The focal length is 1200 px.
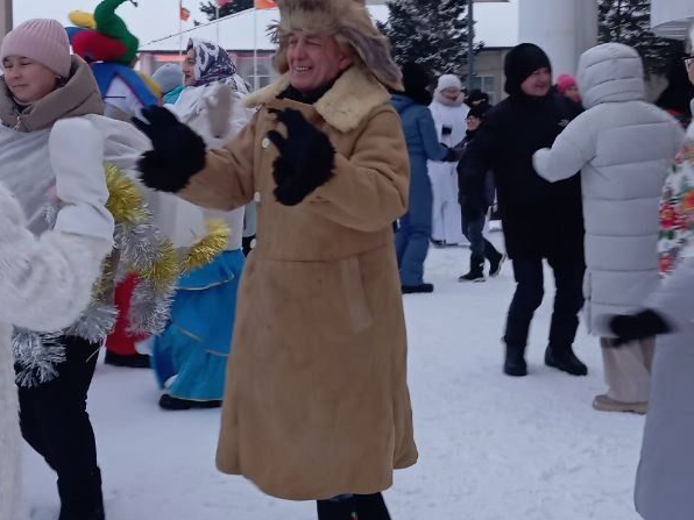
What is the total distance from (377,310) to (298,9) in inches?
36.3

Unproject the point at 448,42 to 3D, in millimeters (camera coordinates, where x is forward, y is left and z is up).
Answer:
(34996, -2999, 6412)

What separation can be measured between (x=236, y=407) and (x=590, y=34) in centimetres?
1341

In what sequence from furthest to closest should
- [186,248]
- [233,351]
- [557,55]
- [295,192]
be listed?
[557,55]
[186,248]
[233,351]
[295,192]

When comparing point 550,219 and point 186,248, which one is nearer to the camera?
point 186,248

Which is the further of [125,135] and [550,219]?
[550,219]

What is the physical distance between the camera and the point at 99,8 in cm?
537

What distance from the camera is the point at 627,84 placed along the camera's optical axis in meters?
5.85

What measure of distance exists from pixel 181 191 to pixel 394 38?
33116 millimetres

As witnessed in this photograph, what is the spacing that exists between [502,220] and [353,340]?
3695 mm

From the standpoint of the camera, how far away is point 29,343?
4.00 m

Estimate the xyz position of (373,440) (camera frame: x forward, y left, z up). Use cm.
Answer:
(356, -8, -53)

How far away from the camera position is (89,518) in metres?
4.32

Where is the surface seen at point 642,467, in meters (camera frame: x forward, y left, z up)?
(3.18, -0.78, -0.55)

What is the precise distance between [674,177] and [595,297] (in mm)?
3057

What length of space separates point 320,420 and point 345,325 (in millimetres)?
287

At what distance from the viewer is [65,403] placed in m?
4.17

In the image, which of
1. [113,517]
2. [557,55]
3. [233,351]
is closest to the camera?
[233,351]

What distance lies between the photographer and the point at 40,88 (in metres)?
3.97

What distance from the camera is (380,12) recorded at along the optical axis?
4481cm

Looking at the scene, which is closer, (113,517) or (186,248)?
(113,517)

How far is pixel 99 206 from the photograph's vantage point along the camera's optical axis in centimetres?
278

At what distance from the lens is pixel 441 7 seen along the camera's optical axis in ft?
116
